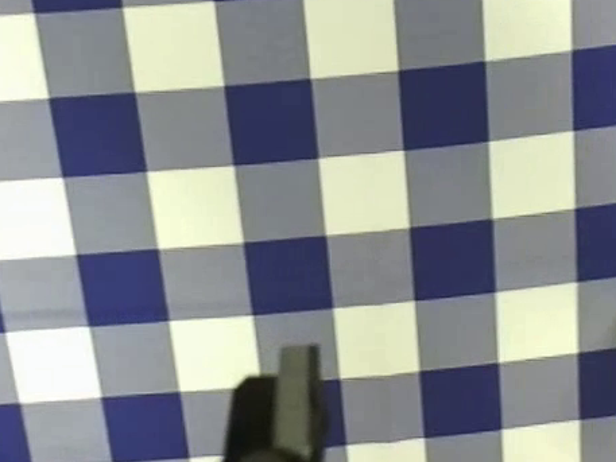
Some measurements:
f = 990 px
### Could you figure out which of point (241, 461) and point (471, 447) is farther away? Reply in plain English.
Point (471, 447) is further away.

### What's the camera depth reading for point (45, 412)? Reply in plain English.
It's 21.1 in away.

### From the camera, how far is point (161, 375)? Reply in plain English.
About 21.0 in from the camera.

